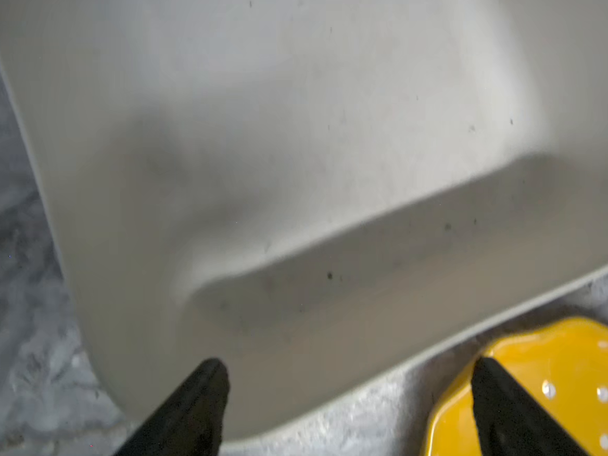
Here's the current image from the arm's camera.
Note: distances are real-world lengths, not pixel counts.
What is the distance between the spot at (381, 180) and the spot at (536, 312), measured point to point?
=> Around 12.8 centimeters
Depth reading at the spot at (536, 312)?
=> Around 21.3 centimeters
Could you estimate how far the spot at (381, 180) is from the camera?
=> Around 21.0 centimeters
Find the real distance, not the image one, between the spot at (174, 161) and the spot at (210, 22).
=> Around 8.1 centimeters
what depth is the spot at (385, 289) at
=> Around 21.2 centimeters
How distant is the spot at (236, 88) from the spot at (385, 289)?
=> Around 14.4 centimeters
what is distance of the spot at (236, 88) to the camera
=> Around 20.9 centimeters
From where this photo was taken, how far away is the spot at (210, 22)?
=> Around 20.8 centimeters
